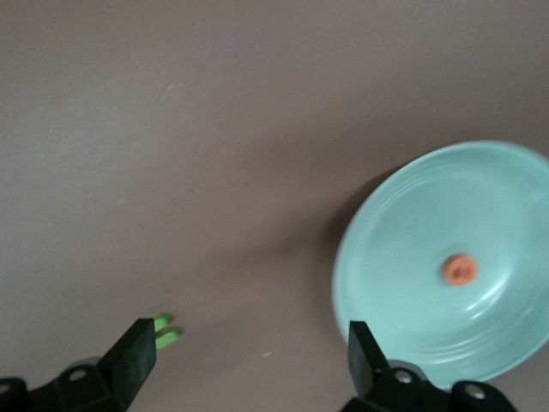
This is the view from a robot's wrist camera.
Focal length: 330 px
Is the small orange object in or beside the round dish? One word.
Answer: In
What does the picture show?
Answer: A robot gripper with black fingers and a green tip is over a plain greyish-brown surface, near a turquoise dish holding a small orange object.
What is the true 3D distance from pixel <250, 274> to the green plate at pixel <413, 257>?
Answer: about 12.8 centimeters
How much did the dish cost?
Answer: Can't tell from the photo.
I want to know how far pixel <340, 142> is from pixel <11, 263>.
Answer: about 26.2 centimeters
How far is pixel <170, 229> from me, looking through this camera?
Answer: about 25.0 centimeters
Estimate the distance that separates pixel <377, 239> and pixel <262, 243>.
Answer: about 8.9 centimeters
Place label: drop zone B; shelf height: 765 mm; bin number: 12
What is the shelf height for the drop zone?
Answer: 765 mm
